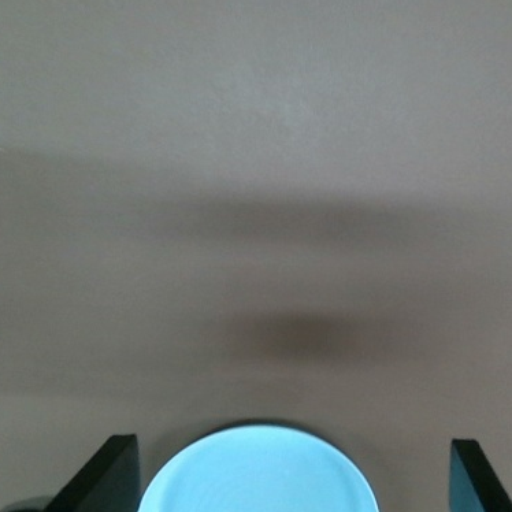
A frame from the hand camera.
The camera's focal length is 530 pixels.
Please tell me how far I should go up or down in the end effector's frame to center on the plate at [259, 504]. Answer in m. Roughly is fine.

0.16 down

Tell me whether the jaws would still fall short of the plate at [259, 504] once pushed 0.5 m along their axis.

No

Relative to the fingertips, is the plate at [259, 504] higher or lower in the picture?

Lower

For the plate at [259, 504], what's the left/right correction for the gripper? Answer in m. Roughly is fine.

0.05 to the left

